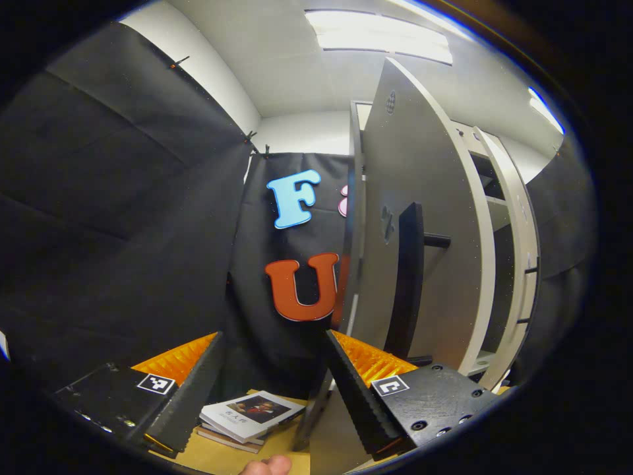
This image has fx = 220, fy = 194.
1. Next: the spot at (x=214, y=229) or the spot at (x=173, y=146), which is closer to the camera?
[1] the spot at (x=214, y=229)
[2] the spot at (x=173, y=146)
2
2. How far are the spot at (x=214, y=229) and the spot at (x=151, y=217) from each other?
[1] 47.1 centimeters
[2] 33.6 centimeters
2
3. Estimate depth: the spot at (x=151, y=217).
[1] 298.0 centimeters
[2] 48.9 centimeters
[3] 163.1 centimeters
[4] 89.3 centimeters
2
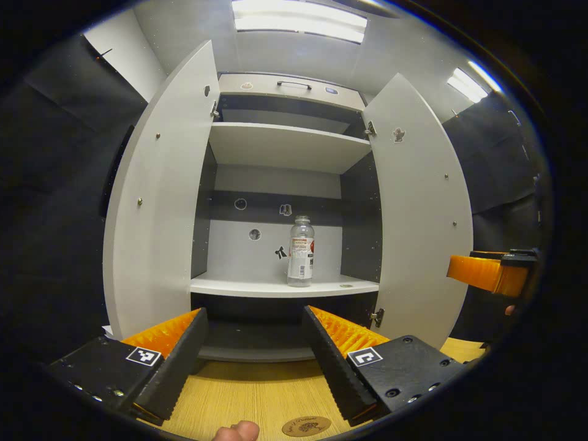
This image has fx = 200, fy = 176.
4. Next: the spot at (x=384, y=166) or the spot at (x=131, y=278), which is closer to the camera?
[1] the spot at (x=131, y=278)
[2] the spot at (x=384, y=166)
1
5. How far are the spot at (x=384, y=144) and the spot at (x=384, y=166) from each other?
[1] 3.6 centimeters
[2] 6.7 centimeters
2
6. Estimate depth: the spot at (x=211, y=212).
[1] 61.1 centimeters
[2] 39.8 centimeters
1
